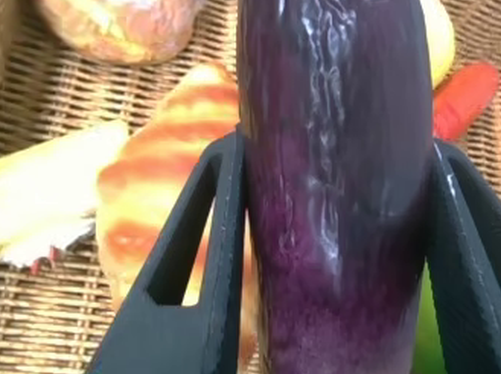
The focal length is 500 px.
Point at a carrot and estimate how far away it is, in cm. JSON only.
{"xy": [465, 95], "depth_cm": 27.8}
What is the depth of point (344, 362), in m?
0.096
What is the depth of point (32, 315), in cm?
20.2
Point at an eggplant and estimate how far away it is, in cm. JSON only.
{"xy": [332, 49], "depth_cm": 8.8}
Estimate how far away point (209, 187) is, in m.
0.105
